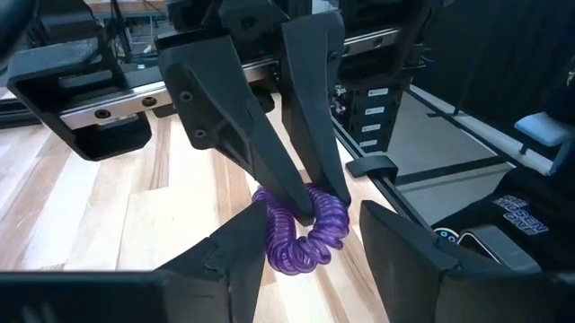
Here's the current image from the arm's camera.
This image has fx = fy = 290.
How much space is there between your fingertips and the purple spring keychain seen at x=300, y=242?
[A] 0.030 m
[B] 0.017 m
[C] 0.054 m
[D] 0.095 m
[B]

